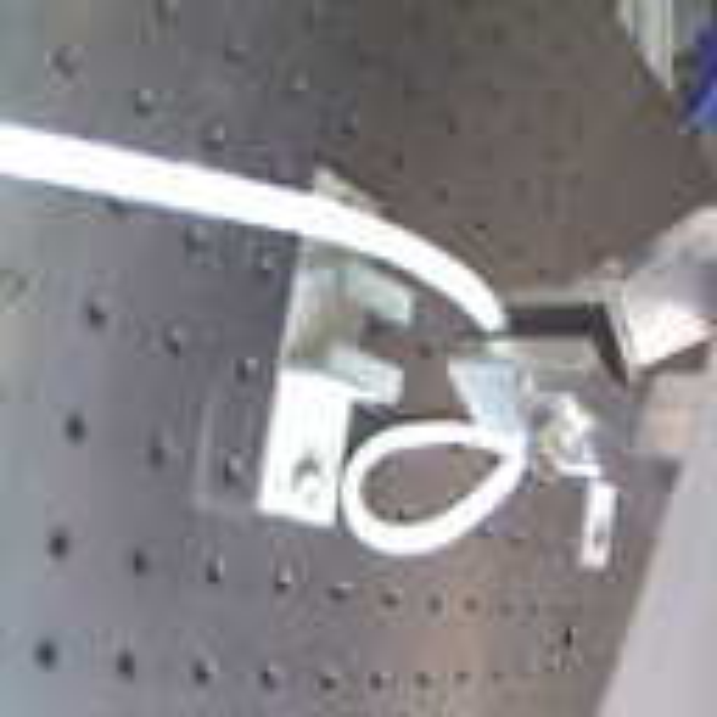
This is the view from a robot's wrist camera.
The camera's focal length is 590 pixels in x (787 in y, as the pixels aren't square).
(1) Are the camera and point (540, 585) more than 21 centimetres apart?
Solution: Yes
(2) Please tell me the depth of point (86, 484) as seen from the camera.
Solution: 15.0 centimetres
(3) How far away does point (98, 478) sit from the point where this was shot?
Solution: 15.2 centimetres
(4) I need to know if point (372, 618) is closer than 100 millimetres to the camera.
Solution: No
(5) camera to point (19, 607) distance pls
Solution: 13.7 centimetres
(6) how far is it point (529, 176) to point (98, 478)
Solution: 21.8 centimetres
